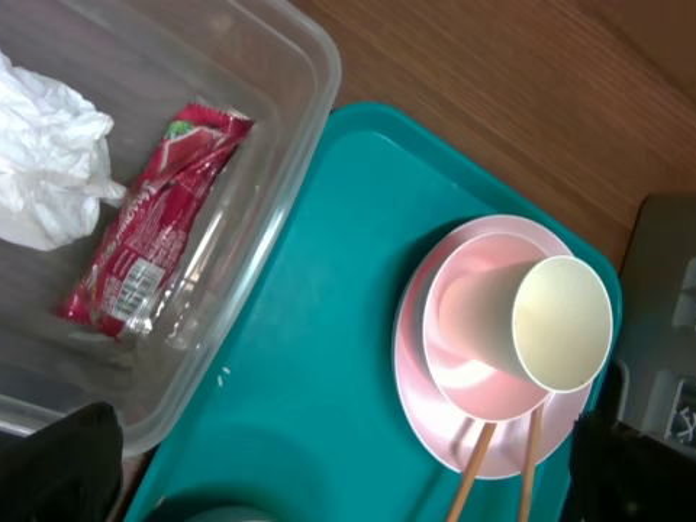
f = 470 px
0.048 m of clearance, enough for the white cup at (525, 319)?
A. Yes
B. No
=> B.
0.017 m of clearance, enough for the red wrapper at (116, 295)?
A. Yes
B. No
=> B.
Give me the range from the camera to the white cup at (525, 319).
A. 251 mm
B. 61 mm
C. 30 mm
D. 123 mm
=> A.
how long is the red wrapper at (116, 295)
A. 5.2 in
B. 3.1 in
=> A.
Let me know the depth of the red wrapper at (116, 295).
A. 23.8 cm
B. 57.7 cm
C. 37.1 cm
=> A.
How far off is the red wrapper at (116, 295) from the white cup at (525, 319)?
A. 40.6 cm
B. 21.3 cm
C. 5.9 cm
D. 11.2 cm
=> B.
